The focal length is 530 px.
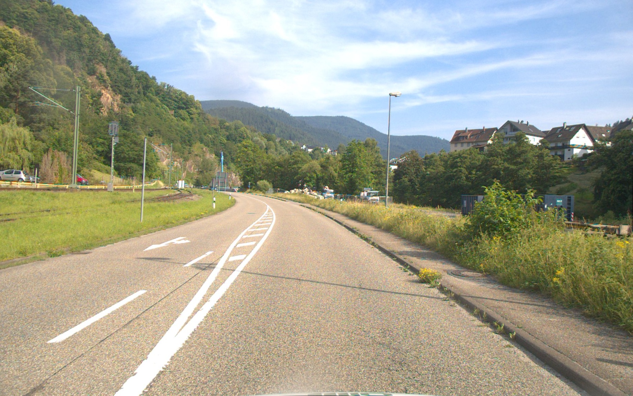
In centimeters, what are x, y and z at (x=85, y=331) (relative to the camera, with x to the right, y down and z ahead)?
(-263, 145, 591)

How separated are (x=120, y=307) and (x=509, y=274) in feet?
21.4

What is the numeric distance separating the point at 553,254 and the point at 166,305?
6400 millimetres

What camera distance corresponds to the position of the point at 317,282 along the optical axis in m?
9.49

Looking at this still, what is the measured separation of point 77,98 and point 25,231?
2688cm

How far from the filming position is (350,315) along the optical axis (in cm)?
693

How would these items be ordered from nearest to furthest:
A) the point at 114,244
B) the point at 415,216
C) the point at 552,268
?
1. the point at 552,268
2. the point at 114,244
3. the point at 415,216

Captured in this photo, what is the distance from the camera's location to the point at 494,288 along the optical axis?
8805 millimetres

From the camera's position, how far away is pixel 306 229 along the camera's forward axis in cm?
2451

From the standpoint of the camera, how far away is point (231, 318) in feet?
21.9

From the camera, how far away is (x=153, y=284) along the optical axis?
8974mm

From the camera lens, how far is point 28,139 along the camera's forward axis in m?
79.6

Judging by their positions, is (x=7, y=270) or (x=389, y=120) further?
(x=389, y=120)

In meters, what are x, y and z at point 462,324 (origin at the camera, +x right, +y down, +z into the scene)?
(1.74, 1.52, 6.59)

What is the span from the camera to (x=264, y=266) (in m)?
11.5

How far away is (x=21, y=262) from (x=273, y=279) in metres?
5.77

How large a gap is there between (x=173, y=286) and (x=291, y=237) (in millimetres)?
10713

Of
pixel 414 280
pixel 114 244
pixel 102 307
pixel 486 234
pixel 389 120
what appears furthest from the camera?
pixel 389 120

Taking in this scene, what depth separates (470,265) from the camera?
37.6 feet

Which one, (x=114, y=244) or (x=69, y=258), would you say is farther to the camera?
(x=114, y=244)

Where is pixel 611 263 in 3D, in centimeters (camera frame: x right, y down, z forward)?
(412, 93, 758)

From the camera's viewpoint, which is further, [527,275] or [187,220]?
[187,220]

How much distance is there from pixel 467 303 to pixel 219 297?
3.69m
